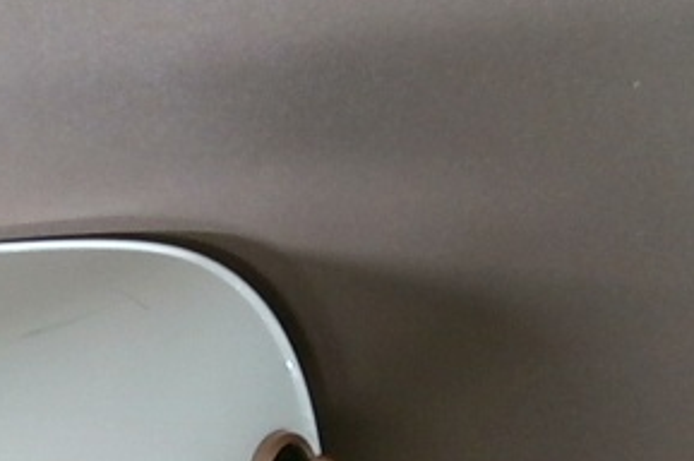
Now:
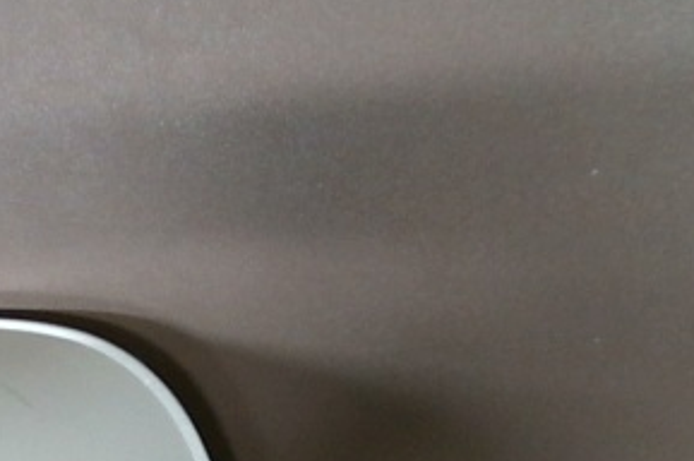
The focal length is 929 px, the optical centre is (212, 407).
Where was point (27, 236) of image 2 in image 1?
[122, 166]
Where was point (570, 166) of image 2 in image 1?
[615, 80]
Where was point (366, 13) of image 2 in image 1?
out of view
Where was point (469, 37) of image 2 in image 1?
out of view
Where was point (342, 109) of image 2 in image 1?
[409, 37]
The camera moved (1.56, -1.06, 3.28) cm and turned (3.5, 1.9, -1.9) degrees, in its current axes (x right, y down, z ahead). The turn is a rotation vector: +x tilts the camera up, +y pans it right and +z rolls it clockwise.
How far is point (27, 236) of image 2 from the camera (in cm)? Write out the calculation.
In image 1: (122, 166)
Lens distortion: small
With the camera's turn undone = (122, 166) rotated by (-3.5, -1.9, 1.9) degrees = (99, 222)
Parallax in x = 99 - 27 = 72 px
Pixels from centre = 99 - 212 = -113 px
Depth = (focal length * move right - pixels from centre * move ahead) / parallax = (929 * 1.56 - (-113) * 3.28) / 72 = (1449.24 - (-370.64)) / 72 = 1819.88 / 72 = 25.3 cm
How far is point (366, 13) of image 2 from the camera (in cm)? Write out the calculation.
In image 1: out of view, so can't triangulate
Estimated depth ~ 19.2 cm
